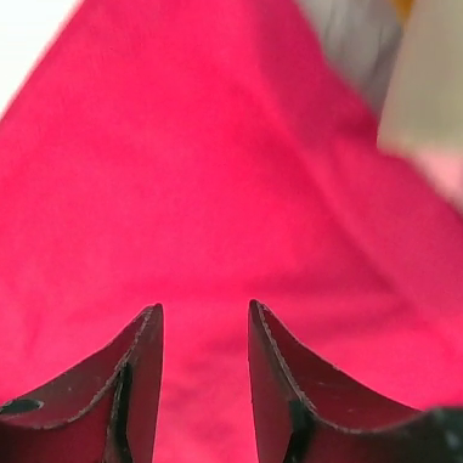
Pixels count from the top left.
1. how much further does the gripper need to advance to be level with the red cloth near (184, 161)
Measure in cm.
7.8 cm
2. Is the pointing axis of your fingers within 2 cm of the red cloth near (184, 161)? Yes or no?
yes
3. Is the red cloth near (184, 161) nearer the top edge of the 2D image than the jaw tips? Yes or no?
yes
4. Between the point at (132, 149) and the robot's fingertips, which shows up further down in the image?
the robot's fingertips
